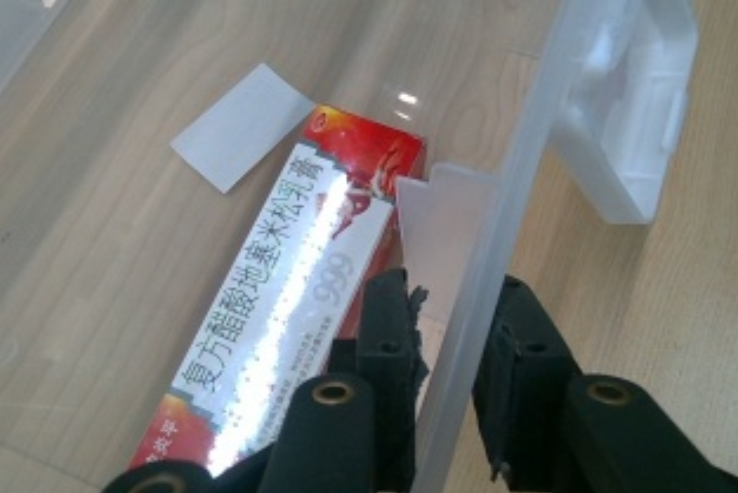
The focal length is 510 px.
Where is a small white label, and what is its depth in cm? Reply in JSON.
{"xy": [244, 126], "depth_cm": 20.5}
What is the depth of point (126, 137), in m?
0.207
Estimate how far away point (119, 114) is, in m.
0.211
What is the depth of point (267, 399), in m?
0.157
